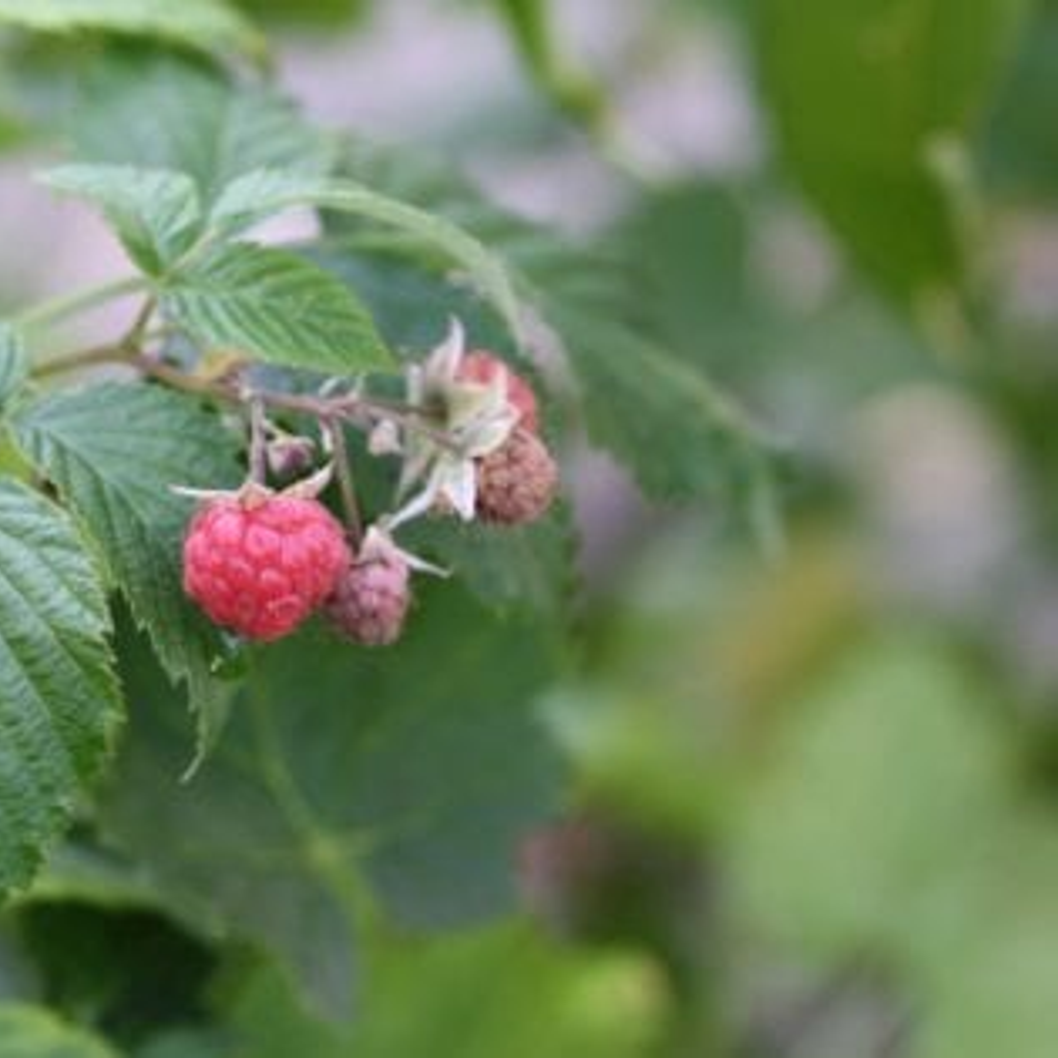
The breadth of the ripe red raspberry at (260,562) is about 0.018 m.
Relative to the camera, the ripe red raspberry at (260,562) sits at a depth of 0.452 m.
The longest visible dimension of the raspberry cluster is 0.045 m.
